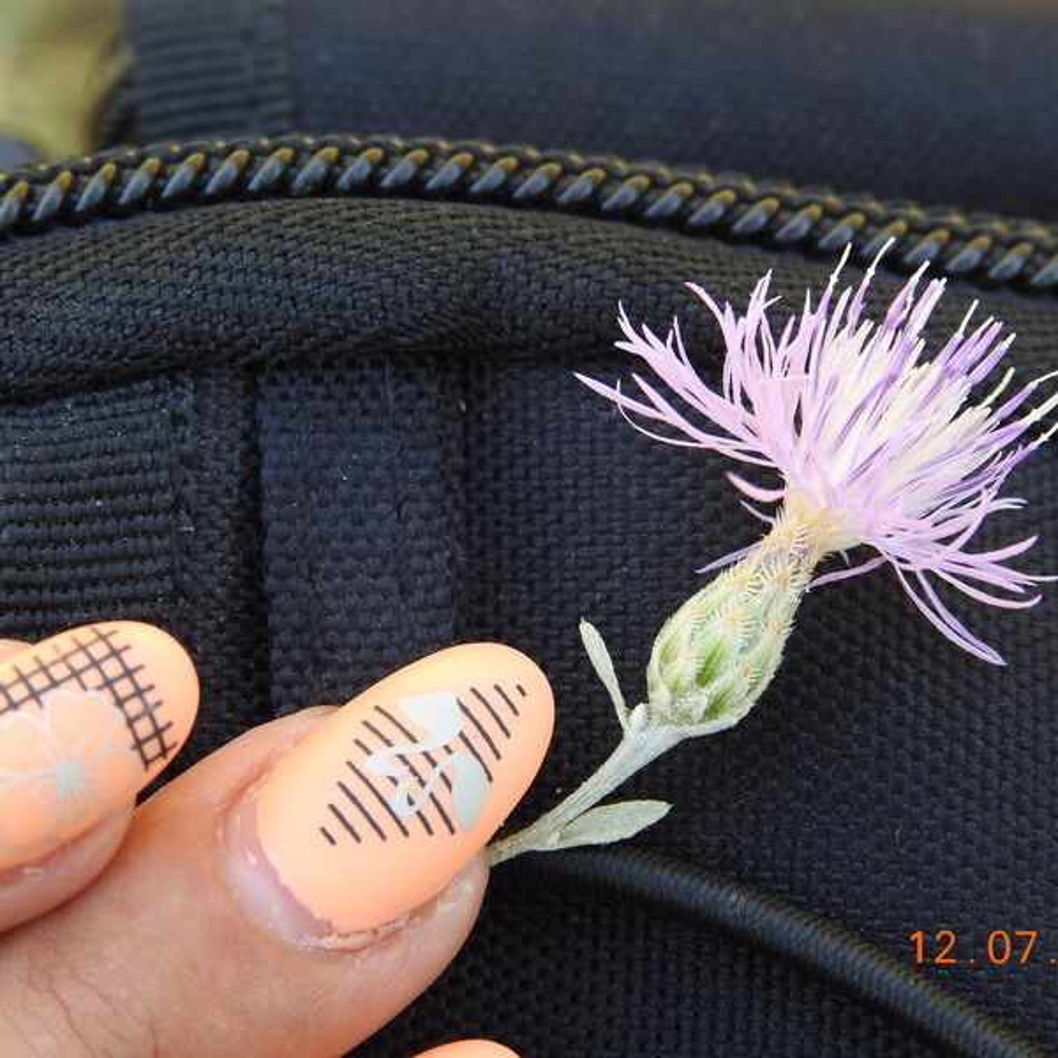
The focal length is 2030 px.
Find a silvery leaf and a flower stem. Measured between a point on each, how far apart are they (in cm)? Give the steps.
Silvery leaf: pixel (609, 824), depth ≈ 10.8 cm
Flower stem: pixel (591, 789), depth ≈ 10.7 cm
Offset in the image plane ≈ 0.2 cm
Depth offset = 10.8 − 10.7 = 0.1 cm
Straight-line distance = √(offset in the image plane² + depth offset²) = √(0.2² + 0.1²) = 0.2 cm
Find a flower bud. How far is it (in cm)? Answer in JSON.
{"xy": [732, 632], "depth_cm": 10.2}
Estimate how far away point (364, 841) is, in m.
0.10
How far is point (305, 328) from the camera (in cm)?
11.0
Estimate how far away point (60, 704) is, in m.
0.10
